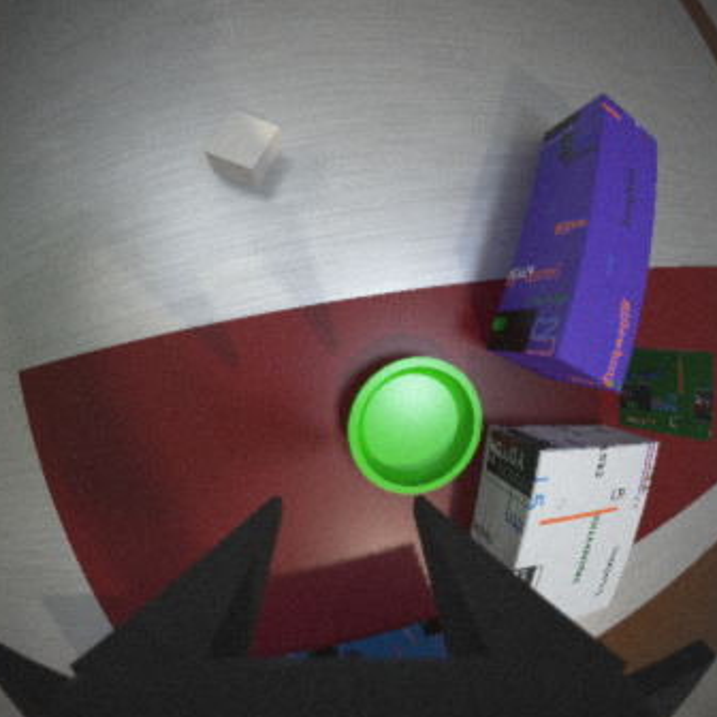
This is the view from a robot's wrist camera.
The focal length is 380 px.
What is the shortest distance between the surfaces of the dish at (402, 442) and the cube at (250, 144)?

Roughly 10 cm

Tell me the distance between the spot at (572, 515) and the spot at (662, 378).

Roughly 10 cm

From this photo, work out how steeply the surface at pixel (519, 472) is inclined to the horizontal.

Roughly 90°

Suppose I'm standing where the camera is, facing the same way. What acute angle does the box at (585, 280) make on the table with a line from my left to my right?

Roughly 69°

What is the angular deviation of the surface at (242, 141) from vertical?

Roughly 90°

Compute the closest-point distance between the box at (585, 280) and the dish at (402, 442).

Roughly 2 cm

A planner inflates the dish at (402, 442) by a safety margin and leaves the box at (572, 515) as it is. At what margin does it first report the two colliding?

Roughly 1 cm

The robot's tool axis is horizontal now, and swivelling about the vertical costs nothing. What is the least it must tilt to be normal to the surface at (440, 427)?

Roughly 90°

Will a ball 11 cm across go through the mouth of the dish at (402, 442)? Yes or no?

No

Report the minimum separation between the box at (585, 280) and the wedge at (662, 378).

Roughly 5 cm

